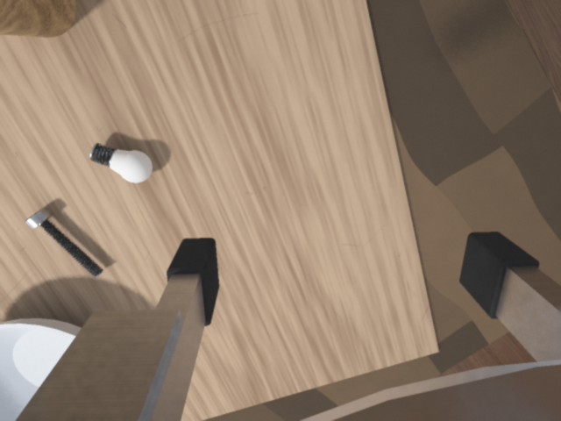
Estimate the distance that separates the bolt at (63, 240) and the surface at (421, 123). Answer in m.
about 0.242 meters
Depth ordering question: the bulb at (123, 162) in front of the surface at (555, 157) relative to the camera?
yes
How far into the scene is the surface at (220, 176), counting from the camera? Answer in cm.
about 23.9 centimeters
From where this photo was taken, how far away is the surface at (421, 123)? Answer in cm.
about 23.6 centimeters
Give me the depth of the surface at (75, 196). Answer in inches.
about 9.4 inches
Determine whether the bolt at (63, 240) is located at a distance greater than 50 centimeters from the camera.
no
